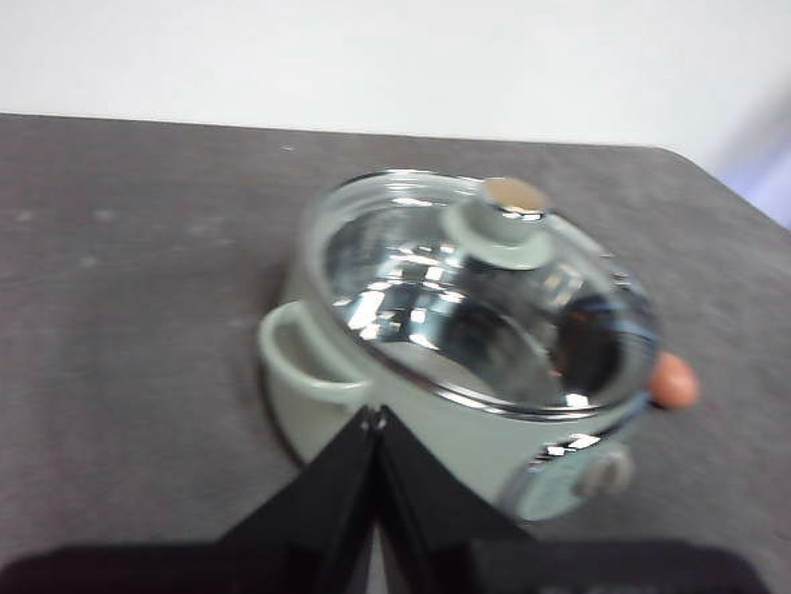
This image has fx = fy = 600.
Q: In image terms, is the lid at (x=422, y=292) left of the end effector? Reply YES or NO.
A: NO
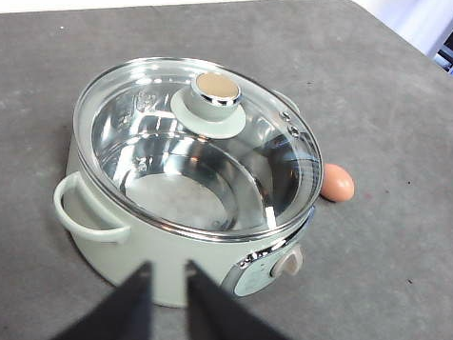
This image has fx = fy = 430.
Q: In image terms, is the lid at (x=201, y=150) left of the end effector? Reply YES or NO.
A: NO
